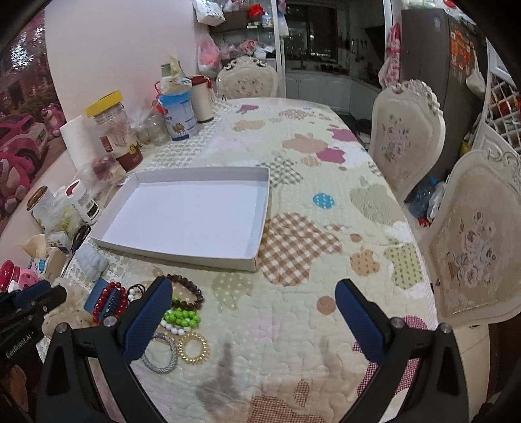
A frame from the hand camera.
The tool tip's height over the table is 4.9 inches.
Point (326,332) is 0.0 inches above the table.
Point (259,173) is 0.7 inches above the table.
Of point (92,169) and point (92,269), point (92,269) is lower.
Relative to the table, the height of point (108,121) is 6.8 inches.
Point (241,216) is 0.0 inches above the table.
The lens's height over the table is 9.7 inches.
